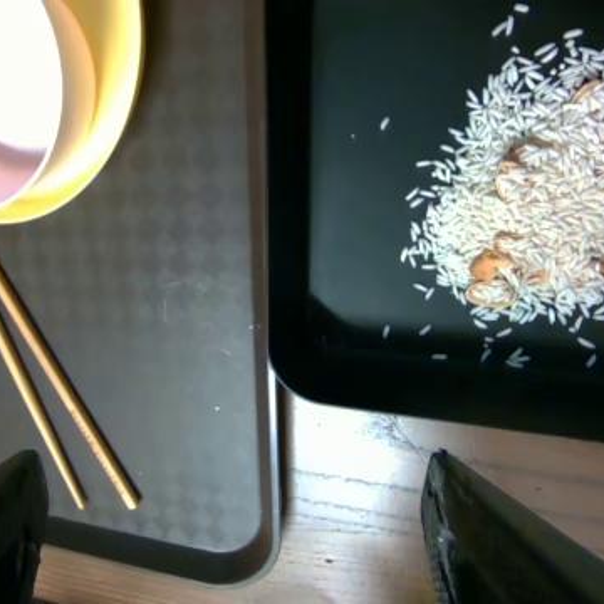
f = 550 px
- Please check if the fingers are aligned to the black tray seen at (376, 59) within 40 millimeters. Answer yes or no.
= No
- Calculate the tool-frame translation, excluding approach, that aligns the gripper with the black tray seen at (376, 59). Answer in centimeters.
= 6.1 to the right and 6.8 up
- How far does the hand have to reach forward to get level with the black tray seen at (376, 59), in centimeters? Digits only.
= 17.5
